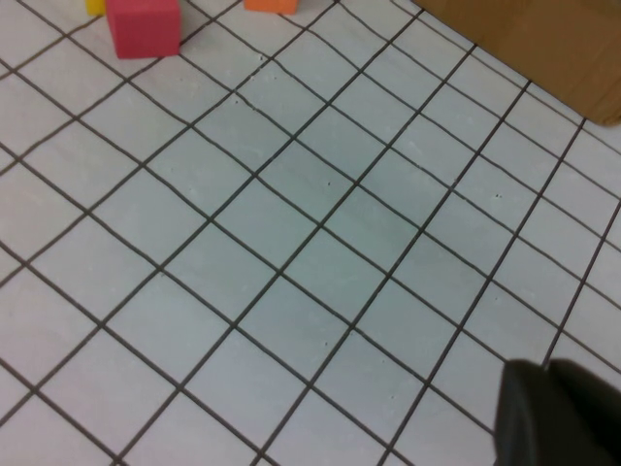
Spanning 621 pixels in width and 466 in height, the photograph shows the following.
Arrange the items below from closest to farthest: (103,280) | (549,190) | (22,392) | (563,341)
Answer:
(22,392) → (103,280) → (563,341) → (549,190)

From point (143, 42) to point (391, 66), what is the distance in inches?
6.37

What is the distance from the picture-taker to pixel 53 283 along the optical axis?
28.0 cm

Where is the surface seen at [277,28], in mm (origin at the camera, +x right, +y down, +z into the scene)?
(-21, -144, 390)

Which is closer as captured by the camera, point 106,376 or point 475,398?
point 106,376

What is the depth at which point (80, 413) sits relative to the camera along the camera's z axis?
25.7 cm

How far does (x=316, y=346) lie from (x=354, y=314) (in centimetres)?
2.8

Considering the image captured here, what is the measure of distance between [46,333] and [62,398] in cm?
3.1

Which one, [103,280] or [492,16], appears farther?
[492,16]

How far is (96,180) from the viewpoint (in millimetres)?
310

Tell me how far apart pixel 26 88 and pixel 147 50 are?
2.76 inches

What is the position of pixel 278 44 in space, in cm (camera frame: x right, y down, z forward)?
(-1.9, -13.1, 38.4)

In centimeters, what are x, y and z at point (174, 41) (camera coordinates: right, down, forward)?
(-7.9, -12.1, 35.0)

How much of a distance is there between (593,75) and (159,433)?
1.137 feet

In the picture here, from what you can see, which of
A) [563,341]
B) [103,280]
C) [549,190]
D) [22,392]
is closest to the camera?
[22,392]

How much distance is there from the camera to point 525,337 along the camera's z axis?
1.068ft

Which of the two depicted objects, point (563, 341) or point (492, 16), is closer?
point (563, 341)

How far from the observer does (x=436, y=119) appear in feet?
1.267

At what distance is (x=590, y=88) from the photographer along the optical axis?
0.401m

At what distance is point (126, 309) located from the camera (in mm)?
283

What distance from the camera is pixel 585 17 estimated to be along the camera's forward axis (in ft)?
1.206

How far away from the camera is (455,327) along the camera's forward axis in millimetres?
319

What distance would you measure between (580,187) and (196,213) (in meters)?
0.249
